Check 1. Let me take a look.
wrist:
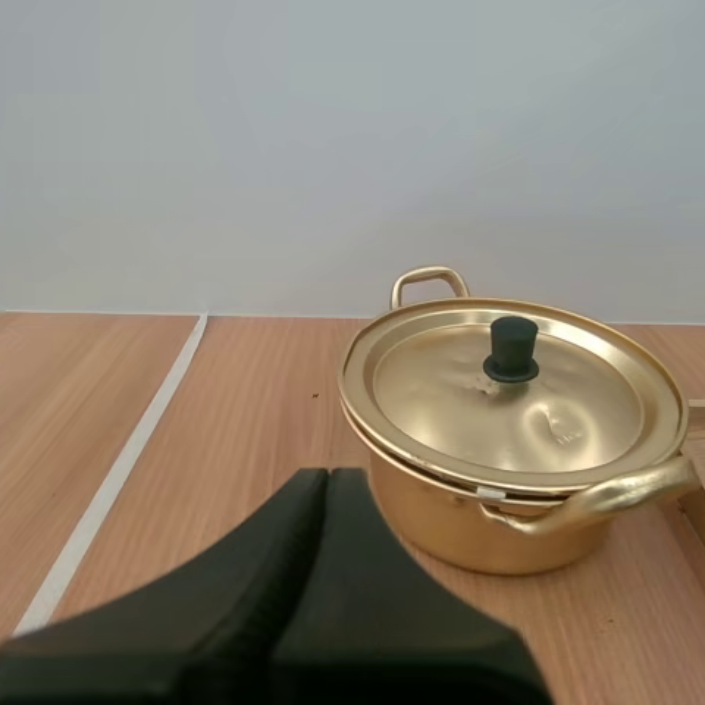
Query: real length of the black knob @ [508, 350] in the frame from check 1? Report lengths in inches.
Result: 1.3 inches or so.
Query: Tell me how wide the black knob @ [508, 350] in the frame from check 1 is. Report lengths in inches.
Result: Maybe 0.8 inches.
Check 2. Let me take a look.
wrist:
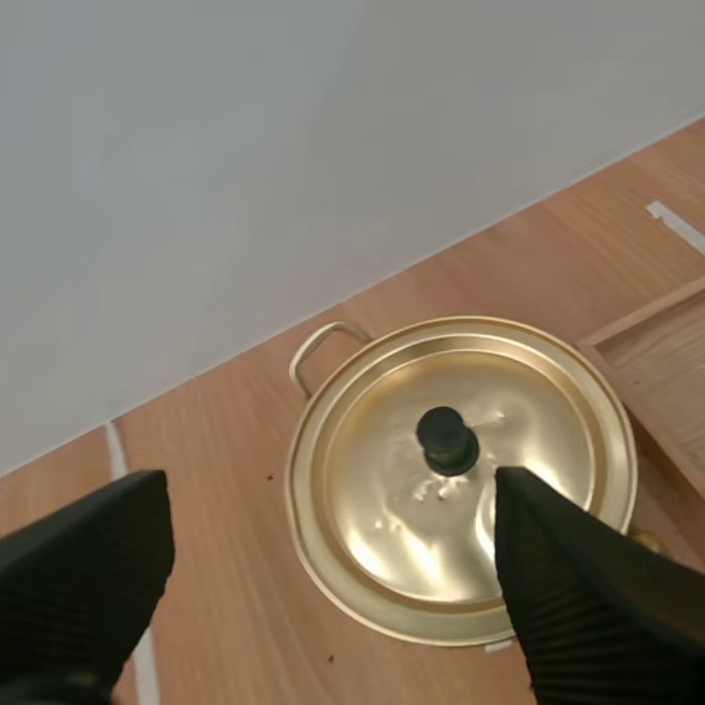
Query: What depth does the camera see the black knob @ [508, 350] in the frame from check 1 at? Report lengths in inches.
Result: Looks like 10.7 inches.
